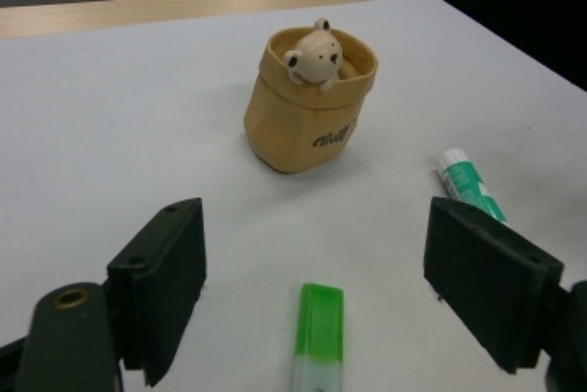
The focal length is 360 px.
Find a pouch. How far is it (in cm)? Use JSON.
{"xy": [310, 105], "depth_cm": 21.6}
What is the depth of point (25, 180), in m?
0.217
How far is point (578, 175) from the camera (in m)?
0.331
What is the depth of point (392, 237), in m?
0.244
